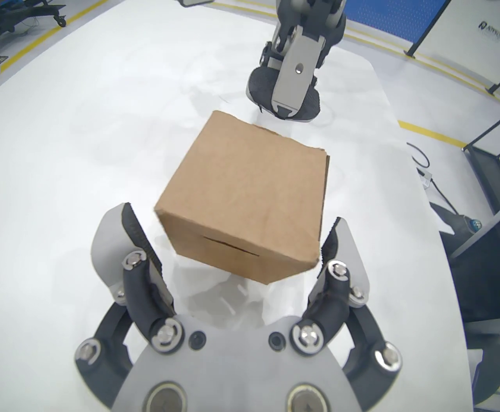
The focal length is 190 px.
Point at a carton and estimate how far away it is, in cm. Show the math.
Pixel: (246, 195)
Edges: (174, 173), (320, 228)
Size in pixels = √((320 − 174)² + (228 − 173)²) = 156 px
Physical size ≈ 7.8 cm
Distance from the camera = focal length × physical size / size in pixels = 190 × 7.8 / 156 = 9.5 cm
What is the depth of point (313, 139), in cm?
25.2
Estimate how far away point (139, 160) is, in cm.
18.7
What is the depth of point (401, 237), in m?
0.200
